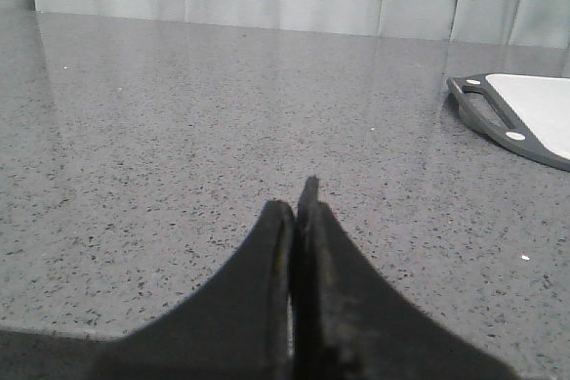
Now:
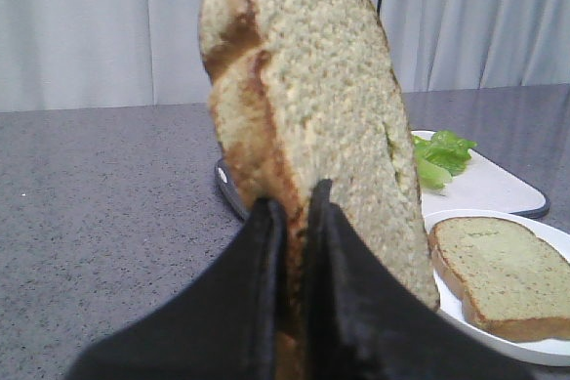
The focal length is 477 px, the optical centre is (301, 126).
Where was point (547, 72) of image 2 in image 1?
out of view
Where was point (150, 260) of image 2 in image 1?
[378, 145]
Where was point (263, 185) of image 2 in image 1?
moved
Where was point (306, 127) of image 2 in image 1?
out of view
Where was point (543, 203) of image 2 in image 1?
out of view
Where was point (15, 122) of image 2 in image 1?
[255, 35]
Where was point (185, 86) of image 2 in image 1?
[412, 19]
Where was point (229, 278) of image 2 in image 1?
on the gripper
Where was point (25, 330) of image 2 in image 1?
[263, 170]
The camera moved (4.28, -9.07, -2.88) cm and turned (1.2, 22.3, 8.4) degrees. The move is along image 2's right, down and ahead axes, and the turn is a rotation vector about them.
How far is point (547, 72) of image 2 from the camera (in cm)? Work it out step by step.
Same point in image 1: out of view, so can't triangulate
Estimated depth ≈ 107.9 cm
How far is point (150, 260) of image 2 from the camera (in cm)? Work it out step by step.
Same point in image 1: (378, 145)
Lens distortion: small
Corrected for the turn = (378, 145) rotated by (-1.2, -22.3, -8.4) degrees = (193, 158)
Disparity in y = 158 − 260 = -102 px
Pixels from centre = 158 − 126 = 32 px
Depth = (focal length × move down − pixels from centre × move ahead) ÷ disparity = (477 × (-9.07) − 32 × (-2.88)) ÷ (-102) = (-4326.39 − (-92.16)) ÷ (-102) = -4234.23 ÷ (-102) = 41.5 cm
